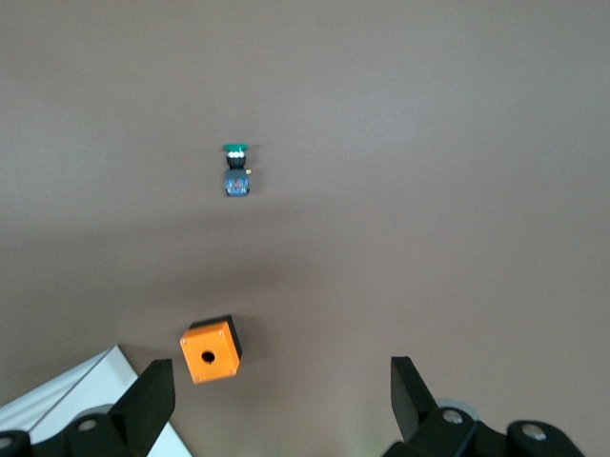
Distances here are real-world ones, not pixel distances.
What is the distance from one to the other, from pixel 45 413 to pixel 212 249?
0.303 m

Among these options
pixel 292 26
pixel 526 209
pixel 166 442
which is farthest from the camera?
pixel 166 442

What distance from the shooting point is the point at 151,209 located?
60.0cm

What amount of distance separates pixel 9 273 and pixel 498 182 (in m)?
0.825

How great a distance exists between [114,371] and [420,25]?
0.726m

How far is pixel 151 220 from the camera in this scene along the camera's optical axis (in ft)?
1.981

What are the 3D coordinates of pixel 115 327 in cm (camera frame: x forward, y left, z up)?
(63.9, 33.4, -17.1)

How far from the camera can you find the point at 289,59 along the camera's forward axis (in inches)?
21.80

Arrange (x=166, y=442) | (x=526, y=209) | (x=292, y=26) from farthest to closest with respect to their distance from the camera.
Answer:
(x=166, y=442) → (x=526, y=209) → (x=292, y=26)

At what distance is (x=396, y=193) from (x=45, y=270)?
602 mm

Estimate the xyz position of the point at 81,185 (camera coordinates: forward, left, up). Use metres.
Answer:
(0.594, 0.367, 0.073)

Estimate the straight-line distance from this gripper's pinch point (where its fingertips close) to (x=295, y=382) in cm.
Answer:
53.6

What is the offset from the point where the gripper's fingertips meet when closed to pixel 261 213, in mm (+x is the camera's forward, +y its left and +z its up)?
(436, 63, 86)

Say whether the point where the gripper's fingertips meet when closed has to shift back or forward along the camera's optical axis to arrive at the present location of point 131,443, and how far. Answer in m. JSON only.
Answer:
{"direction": "back", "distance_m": 0.047}

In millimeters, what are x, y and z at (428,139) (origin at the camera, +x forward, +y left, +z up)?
(573, -189, 141)

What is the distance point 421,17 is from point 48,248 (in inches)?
27.54

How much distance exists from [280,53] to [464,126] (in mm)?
303

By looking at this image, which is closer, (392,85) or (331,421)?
(392,85)

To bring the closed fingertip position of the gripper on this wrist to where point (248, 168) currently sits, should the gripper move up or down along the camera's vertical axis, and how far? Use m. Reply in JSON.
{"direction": "up", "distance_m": 0.157}

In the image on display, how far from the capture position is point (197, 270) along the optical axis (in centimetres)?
61.8

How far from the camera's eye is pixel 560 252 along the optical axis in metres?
0.603

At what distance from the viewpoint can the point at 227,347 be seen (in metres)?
0.580

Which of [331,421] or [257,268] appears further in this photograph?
[331,421]

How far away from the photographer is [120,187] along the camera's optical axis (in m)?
0.594

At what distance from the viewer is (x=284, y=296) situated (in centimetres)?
62.5

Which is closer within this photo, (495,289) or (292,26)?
(292,26)

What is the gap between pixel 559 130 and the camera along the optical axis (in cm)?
56.7
